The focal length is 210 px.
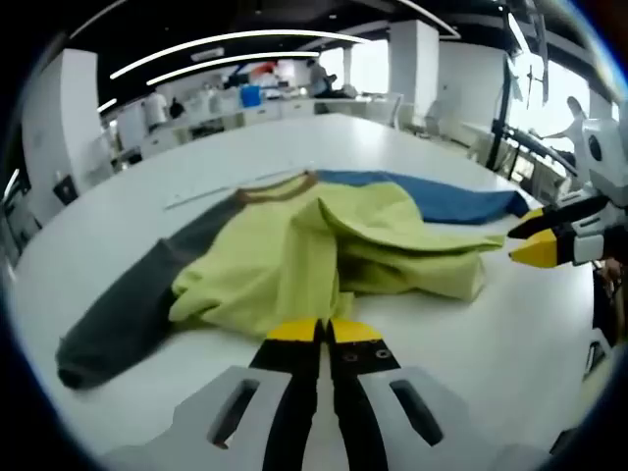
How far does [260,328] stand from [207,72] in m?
6.688

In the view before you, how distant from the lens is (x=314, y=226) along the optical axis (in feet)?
0.481

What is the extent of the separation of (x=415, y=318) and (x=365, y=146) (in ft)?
1.479

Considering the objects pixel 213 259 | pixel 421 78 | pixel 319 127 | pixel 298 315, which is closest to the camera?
pixel 298 315

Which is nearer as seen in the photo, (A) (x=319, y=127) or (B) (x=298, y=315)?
(B) (x=298, y=315)

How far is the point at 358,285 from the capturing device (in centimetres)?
16.7

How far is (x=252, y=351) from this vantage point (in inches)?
5.06

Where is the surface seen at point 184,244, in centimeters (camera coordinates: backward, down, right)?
(-21.6, 1.7, -16.7)

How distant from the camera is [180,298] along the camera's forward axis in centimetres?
13.3

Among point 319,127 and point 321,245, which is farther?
point 319,127

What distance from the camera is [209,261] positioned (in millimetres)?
188

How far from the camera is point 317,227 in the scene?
14.6 centimetres

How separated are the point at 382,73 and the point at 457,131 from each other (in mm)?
2232

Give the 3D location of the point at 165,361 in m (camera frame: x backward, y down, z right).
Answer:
(-0.109, 0.107, -0.127)

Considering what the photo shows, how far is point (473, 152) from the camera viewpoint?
4.850 feet

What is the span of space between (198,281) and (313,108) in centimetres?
250.6

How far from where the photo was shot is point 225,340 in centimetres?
13.3
